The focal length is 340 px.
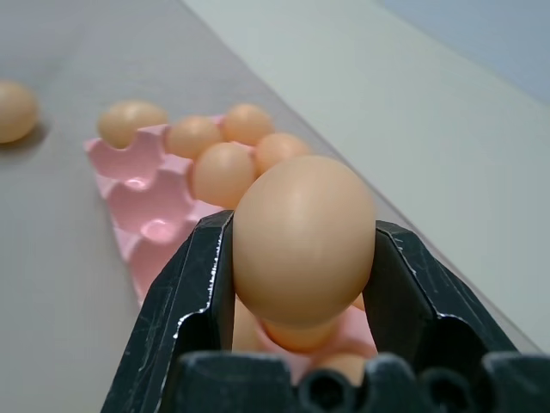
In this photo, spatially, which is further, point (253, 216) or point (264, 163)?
point (264, 163)

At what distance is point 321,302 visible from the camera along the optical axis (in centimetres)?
7.8

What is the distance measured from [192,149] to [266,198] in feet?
0.501

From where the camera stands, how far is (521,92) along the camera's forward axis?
1.729 ft

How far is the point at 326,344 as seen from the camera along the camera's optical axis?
6.05 inches

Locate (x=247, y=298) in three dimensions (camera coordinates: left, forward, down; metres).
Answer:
(0.006, 0.082, 0.023)

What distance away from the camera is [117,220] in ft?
0.625

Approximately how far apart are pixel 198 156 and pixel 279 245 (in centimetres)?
16.3

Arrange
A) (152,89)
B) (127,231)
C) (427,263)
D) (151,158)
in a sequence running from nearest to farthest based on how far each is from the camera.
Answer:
(427,263)
(127,231)
(151,158)
(152,89)

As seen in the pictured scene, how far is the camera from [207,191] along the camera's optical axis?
20.7cm

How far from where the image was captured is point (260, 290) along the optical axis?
0.079 metres

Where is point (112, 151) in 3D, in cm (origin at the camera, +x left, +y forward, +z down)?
(11.0, 23.6, -3.6)

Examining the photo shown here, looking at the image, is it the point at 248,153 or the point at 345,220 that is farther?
the point at 248,153

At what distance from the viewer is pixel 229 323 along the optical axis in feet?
0.240

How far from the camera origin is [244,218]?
0.085 meters

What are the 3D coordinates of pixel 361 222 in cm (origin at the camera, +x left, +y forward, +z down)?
(-2.2, 8.3, 0.4)

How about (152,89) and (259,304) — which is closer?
(259,304)

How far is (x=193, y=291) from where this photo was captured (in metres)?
0.063

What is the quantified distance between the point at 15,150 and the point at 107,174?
0.081 meters

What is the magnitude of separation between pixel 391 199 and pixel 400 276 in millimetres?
238

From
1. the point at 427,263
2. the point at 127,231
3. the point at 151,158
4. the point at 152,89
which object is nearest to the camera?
the point at 427,263

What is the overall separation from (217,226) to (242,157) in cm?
13.8

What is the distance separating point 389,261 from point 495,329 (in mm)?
23
